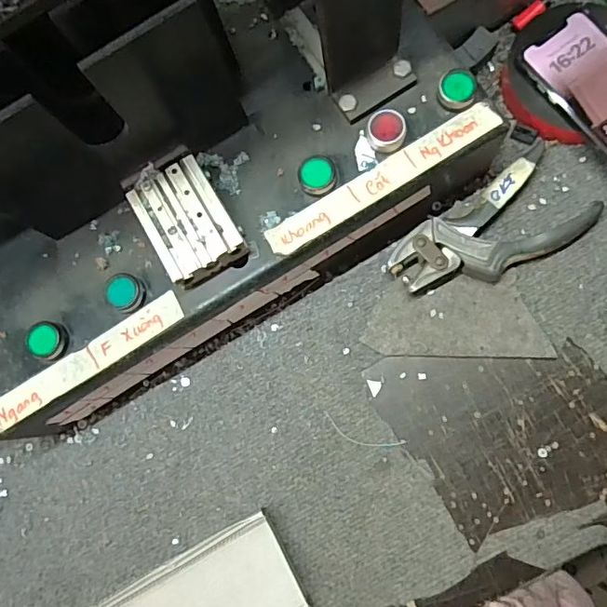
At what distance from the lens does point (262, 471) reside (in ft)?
1.450

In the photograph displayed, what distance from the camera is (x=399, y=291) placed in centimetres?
45.1

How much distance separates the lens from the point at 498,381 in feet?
1.420

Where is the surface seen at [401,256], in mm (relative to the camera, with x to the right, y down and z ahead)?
(82, -39, 436)

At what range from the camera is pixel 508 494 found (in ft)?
1.366

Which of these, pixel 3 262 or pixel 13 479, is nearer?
pixel 3 262

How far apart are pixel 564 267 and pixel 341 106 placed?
23.0 centimetres

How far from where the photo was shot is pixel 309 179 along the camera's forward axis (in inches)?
15.07

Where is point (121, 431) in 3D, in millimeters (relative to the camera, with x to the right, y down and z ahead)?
(-161, 114, 462)

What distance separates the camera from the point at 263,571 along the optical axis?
1.328 feet

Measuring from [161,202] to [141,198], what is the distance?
1.6cm

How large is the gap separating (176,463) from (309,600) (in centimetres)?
15.6

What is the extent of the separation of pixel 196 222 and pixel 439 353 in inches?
8.82

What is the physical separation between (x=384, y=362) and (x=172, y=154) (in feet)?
0.785

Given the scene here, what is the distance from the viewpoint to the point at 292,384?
45.3 cm

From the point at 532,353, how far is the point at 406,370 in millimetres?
103

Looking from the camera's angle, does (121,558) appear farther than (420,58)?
Yes

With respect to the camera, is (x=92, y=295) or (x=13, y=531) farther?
(x=13, y=531)

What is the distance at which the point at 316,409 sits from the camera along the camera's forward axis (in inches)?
17.60

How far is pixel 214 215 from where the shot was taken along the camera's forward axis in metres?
0.376

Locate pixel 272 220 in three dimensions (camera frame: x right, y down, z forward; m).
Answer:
(-0.023, -0.063, 0.393)
